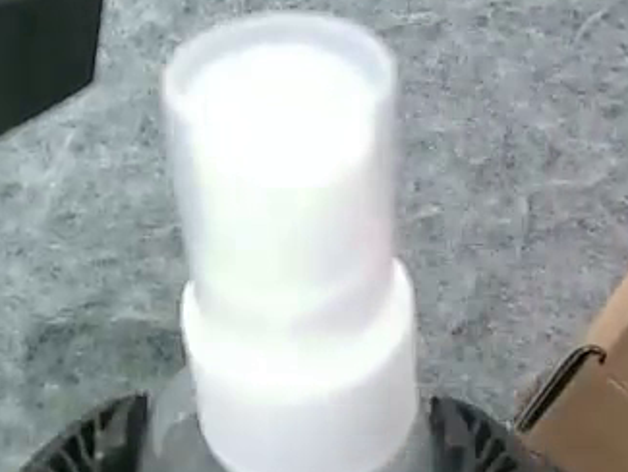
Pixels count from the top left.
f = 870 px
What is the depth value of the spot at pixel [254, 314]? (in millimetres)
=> 90 millimeters.
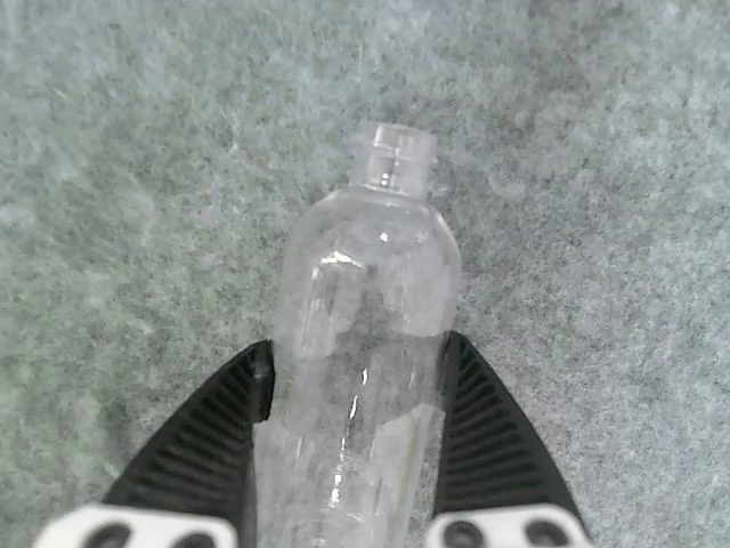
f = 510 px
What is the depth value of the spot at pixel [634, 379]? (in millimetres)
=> 172 millimeters.
